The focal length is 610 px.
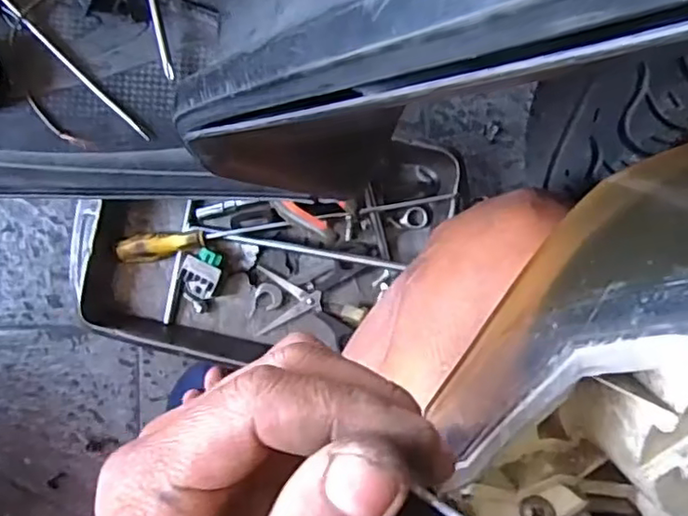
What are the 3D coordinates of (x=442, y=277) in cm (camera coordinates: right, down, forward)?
(4.8, 0.9, 30.5)

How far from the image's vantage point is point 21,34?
0.334m

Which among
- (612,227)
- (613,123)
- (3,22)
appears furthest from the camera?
(3,22)

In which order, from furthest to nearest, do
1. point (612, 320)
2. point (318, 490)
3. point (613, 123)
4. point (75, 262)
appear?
point (75, 262) > point (613, 123) > point (612, 320) > point (318, 490)

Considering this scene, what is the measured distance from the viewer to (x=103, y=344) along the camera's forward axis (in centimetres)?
61.7

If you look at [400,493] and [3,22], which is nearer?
[400,493]

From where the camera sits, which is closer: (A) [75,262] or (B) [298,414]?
(B) [298,414]

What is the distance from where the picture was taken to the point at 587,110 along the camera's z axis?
29.7 centimetres

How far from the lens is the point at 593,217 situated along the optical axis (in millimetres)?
215

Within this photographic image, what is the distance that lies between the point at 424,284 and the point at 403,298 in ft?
0.053

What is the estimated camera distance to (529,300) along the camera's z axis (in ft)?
0.699

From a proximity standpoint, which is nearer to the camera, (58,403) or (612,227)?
(612,227)

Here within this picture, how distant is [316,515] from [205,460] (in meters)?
0.031

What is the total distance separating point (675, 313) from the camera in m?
0.163

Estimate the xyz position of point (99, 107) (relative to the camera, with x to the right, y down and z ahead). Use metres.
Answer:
(-0.144, -0.089, 0.345)

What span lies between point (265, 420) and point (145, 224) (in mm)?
512

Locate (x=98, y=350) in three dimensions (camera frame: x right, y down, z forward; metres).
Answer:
(-0.253, 0.095, 0.615)

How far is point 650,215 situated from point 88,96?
296 millimetres

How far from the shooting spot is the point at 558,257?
8.45 inches

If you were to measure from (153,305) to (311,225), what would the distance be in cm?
19.2

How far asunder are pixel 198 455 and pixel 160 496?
0.045 feet

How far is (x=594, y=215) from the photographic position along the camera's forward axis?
0.215 m

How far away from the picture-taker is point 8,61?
333mm
